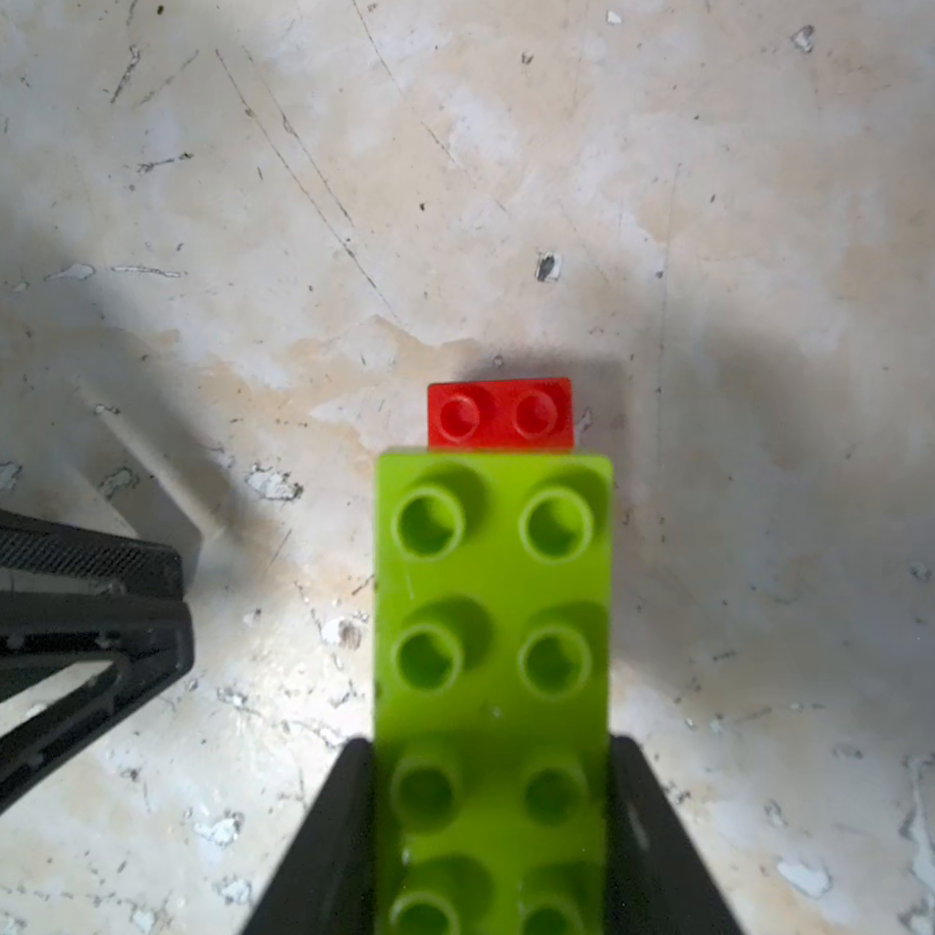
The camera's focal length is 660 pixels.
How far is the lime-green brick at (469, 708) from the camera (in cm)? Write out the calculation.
True size ≈ 3.0 cm
Edges: (376, 707), (606, 711)
Size in pixels = √((606 − 376)² + (711 − 707)²) = 230 px
Distance = focal length × true size ÷ size in pixels = 660 × 3.0 ÷ 230 = 8.6 cm
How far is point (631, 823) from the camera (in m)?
0.08
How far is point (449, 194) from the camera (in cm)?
16.7
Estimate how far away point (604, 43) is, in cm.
16.5
